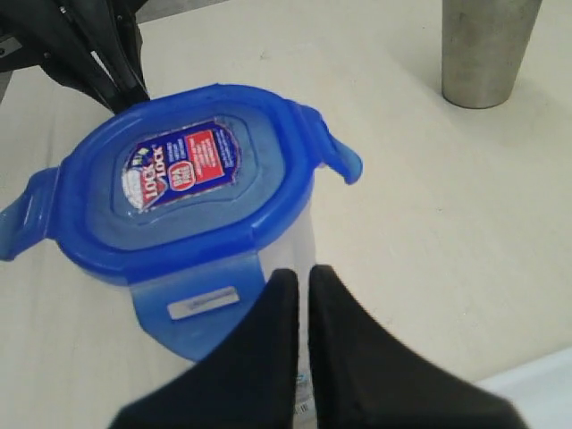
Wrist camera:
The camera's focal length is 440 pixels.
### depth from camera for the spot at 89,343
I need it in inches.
about 11.8 in

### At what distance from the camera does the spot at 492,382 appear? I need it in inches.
about 9.9 in

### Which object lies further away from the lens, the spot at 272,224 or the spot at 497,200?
the spot at 497,200

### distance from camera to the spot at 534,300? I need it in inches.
about 11.2 in

